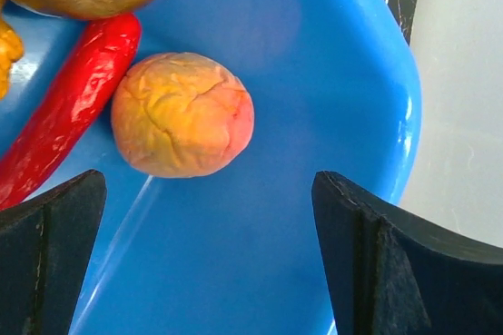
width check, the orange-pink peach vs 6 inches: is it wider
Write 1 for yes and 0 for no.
0

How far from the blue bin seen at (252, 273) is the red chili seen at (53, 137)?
I'd say 4.2 inches.

